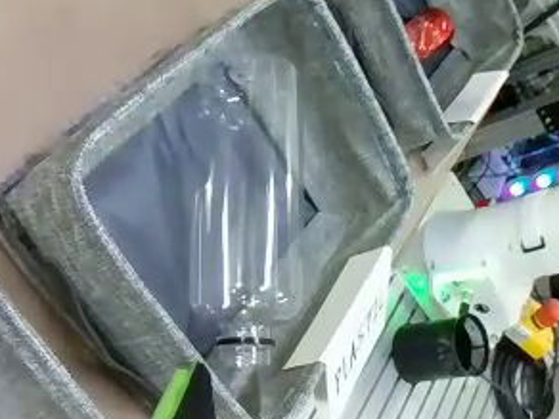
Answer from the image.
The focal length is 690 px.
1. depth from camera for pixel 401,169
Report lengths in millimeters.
588 mm
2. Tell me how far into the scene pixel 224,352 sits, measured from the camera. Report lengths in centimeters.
50.9 cm
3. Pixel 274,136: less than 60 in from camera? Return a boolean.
true
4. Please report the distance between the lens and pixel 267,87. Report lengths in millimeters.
585 mm
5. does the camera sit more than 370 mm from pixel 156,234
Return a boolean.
true
